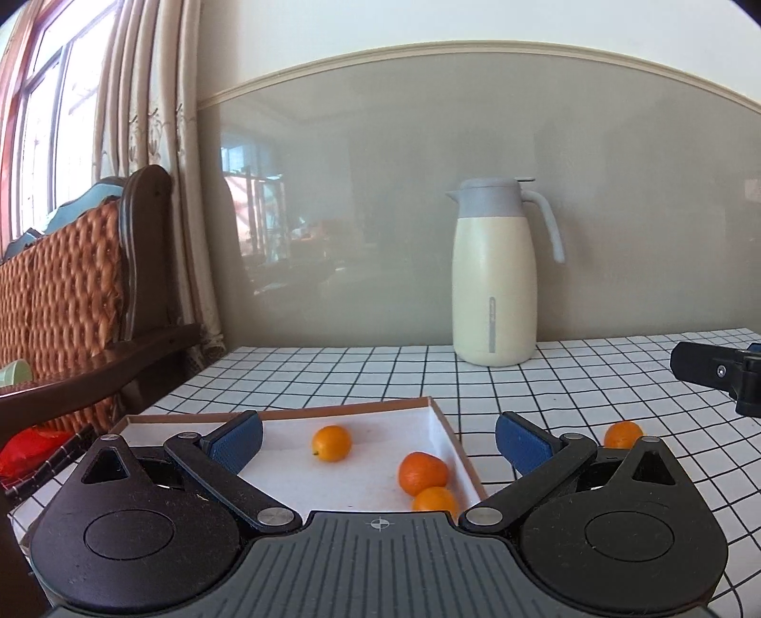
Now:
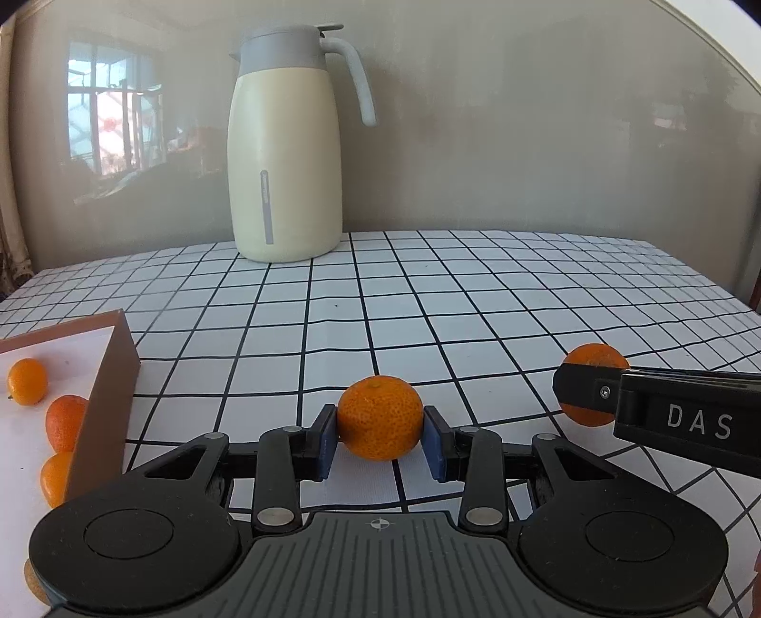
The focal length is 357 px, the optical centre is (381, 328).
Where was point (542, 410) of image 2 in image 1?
[686, 453]
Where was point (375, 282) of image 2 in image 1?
[571, 382]
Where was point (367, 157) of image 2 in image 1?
[545, 281]
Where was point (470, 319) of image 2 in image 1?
[638, 405]
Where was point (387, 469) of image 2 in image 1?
hidden
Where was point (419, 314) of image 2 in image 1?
[607, 403]
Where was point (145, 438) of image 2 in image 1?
hidden
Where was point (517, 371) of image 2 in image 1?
[670, 434]
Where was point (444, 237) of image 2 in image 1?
[603, 345]
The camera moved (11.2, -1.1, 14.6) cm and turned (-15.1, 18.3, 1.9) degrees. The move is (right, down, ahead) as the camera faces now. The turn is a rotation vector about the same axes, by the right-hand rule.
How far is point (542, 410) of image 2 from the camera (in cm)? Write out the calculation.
In image 1: (686, 453)
Lens distortion: too large to triangulate
Estimated depth ≈ 19.0 cm
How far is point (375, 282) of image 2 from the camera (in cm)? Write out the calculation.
In image 1: (571, 382)
Lens distortion: too large to triangulate
Estimated depth ≈ 33.6 cm
